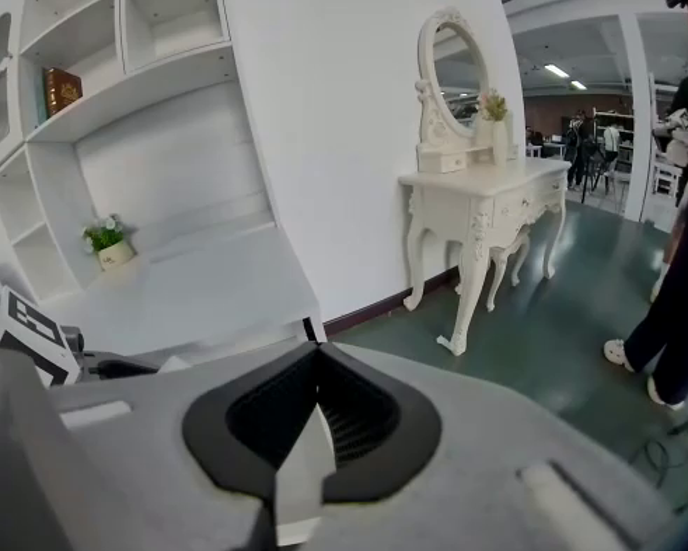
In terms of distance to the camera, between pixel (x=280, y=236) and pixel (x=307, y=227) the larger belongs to pixel (x=307, y=227).
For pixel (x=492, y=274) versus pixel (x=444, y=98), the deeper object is pixel (x=492, y=274).
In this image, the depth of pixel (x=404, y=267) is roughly 119.7 centimetres.
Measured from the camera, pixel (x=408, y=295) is 132.6 centimetres away.
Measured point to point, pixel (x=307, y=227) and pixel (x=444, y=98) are 97.6 centimetres apart.
